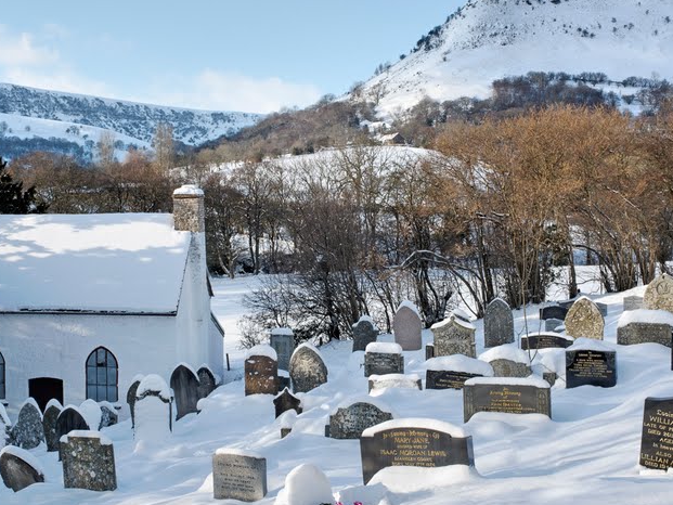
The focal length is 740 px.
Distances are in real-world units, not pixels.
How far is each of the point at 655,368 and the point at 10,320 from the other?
54.9 feet

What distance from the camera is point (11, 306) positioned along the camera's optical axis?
20.8 m

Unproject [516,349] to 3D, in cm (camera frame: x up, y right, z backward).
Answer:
(-161, 300, -1234)

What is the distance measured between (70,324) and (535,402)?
14.9 m

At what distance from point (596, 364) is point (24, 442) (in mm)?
10727

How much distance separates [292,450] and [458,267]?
57.3ft

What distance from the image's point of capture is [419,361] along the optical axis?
56.0 ft

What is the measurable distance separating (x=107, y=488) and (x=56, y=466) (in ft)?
7.75

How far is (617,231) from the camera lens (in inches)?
1096

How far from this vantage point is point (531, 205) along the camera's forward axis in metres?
25.0

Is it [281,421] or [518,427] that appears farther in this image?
[281,421]

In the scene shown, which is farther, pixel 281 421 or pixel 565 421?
pixel 281 421

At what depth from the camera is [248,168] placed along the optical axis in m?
58.3

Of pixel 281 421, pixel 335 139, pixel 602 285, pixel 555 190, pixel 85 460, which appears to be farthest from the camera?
pixel 335 139

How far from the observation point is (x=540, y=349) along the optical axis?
1446 centimetres

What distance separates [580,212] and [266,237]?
3137 cm

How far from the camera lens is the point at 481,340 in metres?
19.3

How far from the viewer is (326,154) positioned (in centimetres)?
5730

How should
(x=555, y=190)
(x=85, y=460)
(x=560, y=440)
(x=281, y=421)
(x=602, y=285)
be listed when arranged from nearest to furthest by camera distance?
(x=560, y=440) < (x=85, y=460) < (x=281, y=421) < (x=555, y=190) < (x=602, y=285)

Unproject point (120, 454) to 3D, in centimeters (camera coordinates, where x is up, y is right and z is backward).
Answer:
(-336, -359, -1249)

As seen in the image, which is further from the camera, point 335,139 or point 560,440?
point 335,139

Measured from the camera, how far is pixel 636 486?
593cm

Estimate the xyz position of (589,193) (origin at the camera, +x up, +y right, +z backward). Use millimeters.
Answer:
(2243, 9566, -27795)
